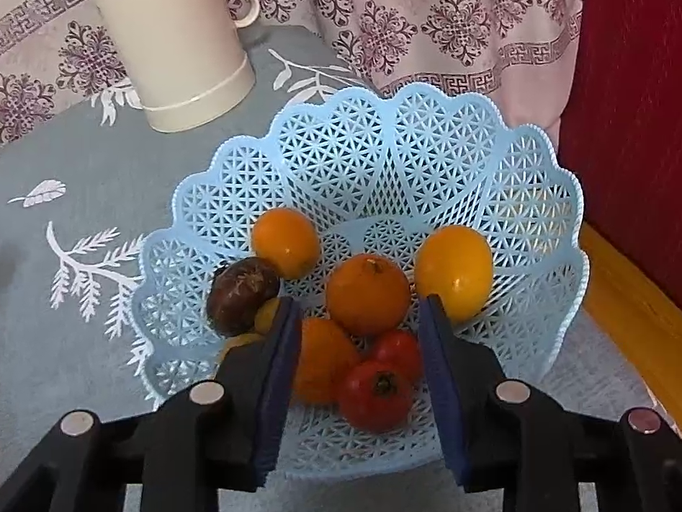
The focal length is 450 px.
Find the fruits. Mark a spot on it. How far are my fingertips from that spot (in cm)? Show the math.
Where the fingertips would meet: pixel (363, 318), depth: about 12.9 cm
Fruits: pixel (367, 293), depth: about 19.0 cm
Ahead = object depth - fingertip depth = 19.0 - 12.9 = 6.1 cm
Right of the fingertips: about 0.2 cm
Down from the fingertips: about 0.6 cm
Distance = sqrt(ahead^2 + right^2 + down^2) = sqrt(6.1^2 + 0.2^2 + 0.6^2) = 6.1 cm
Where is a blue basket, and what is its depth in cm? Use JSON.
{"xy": [400, 145], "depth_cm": 26.7}
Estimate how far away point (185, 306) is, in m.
0.212
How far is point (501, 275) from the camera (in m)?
0.201
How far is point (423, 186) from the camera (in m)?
0.258
